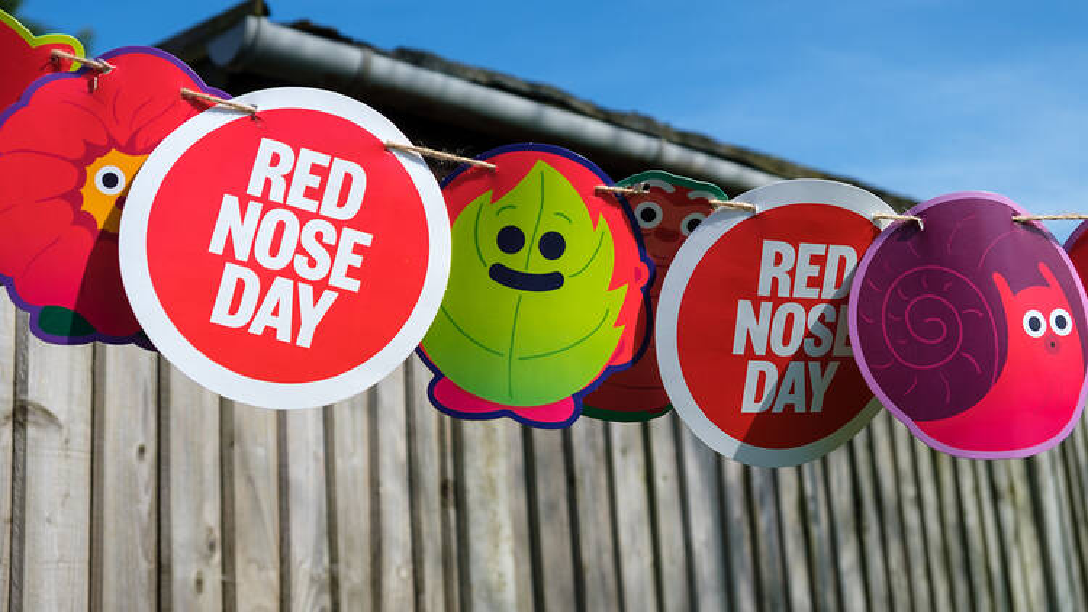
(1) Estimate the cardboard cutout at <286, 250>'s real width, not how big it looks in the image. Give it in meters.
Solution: Maybe 0.200 meters.
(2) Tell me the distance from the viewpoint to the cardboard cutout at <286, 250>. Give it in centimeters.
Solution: About 99.7 centimeters from the camera.
